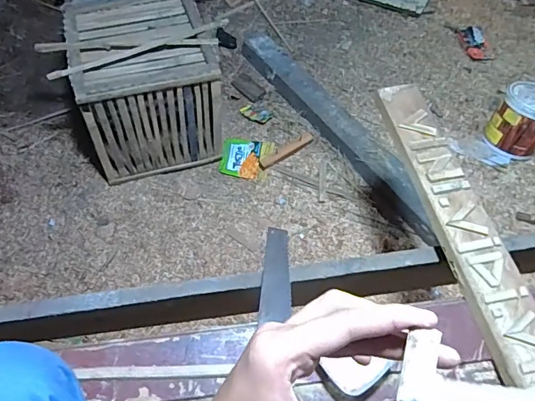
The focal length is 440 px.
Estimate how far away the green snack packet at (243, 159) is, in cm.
153.7
